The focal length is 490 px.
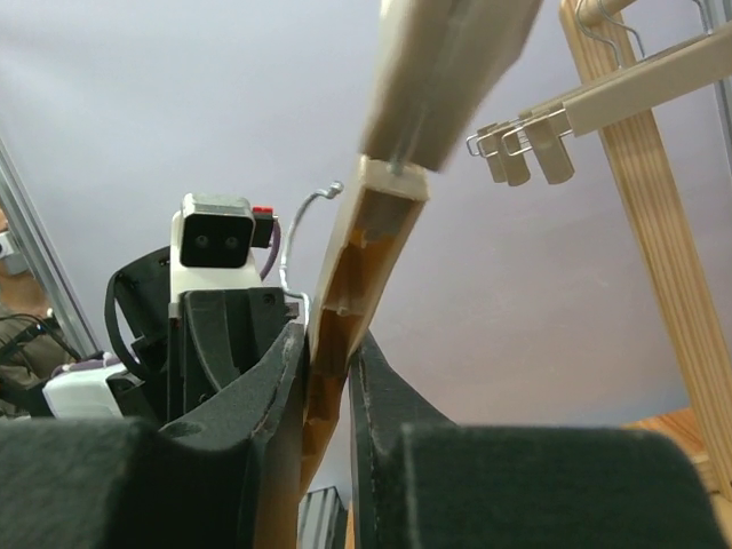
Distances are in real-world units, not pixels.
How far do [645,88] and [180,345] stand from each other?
36.3 cm

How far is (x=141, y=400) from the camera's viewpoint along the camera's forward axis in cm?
37.6

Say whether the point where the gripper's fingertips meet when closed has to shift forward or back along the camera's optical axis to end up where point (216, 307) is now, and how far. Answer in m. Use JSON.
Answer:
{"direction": "forward", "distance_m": 0.125}

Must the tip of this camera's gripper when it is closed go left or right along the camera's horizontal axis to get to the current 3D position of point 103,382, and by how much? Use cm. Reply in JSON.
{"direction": "left", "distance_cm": 23.4}

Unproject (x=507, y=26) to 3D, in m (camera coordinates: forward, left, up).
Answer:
(0.070, -0.020, 0.035)

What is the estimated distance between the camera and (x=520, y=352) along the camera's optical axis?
0.773 meters

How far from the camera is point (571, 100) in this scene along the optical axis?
397 mm

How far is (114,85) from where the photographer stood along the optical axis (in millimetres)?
702

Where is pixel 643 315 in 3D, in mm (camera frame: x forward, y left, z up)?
(749, -417, -61)

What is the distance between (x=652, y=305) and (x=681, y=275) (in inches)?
10.70

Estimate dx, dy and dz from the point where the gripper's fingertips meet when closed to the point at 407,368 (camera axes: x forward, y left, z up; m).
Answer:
(0.641, -0.077, -0.132)

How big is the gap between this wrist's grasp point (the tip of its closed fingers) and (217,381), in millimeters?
127

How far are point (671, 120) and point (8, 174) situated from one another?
3.199 feet

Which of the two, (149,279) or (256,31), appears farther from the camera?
(256,31)

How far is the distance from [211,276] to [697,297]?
47.9cm

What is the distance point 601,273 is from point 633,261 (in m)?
0.048

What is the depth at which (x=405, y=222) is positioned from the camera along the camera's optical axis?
0.092 metres

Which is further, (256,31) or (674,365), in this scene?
(674,365)

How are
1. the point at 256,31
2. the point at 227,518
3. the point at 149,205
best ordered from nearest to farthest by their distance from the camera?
the point at 227,518
the point at 256,31
the point at 149,205

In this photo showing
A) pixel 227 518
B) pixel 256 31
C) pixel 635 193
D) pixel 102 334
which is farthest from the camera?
pixel 102 334

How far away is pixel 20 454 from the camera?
3.2 centimetres

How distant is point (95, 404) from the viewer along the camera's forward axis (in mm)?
481

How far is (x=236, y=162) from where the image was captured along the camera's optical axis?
721mm

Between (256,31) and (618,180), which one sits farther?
(256,31)

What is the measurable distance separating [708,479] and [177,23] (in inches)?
35.10

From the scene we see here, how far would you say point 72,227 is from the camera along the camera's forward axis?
29.81 inches

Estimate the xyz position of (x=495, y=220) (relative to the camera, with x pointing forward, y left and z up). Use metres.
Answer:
(0.727, -0.190, 0.080)
